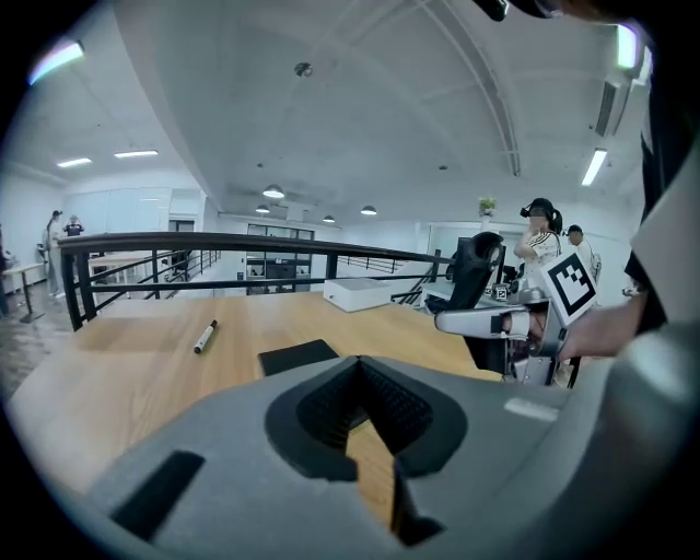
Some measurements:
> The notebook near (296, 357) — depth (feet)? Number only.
1.0
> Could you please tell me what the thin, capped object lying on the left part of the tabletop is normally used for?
Writing or drawing
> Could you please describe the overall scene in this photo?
This is a wide-angle view of a bright indoor space with white walls, ceiling lights and dark metal railings. In the foreground a gripper hangs over a wooden tabletop holding a few items, and several people are standing in the background.
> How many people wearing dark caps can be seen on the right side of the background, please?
There are two people wearing dark caps on the right side of the background.
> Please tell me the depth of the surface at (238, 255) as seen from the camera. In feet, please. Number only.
19.7
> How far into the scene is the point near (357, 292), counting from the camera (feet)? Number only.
2.0
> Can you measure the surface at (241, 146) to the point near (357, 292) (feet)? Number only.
15.6
